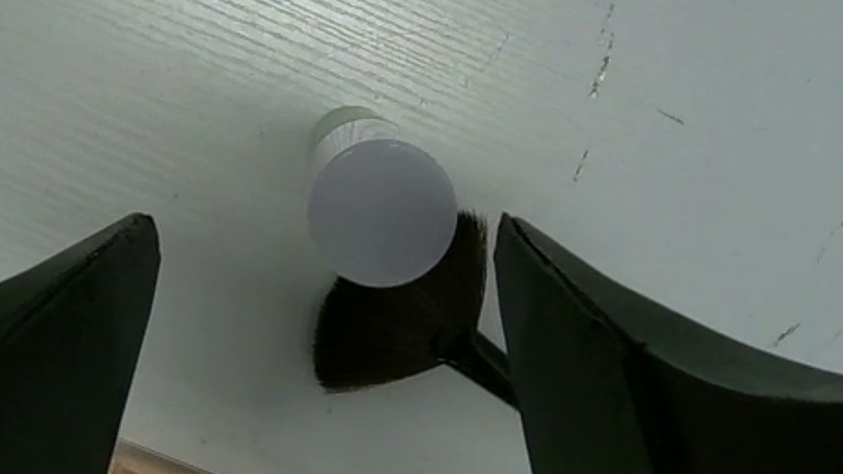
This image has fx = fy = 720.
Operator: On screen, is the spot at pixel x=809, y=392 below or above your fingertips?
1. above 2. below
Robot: 2.
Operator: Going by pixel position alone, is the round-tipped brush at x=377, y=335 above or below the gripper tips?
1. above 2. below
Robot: 2.
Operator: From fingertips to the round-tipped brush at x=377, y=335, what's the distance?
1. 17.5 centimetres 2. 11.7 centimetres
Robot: 2.
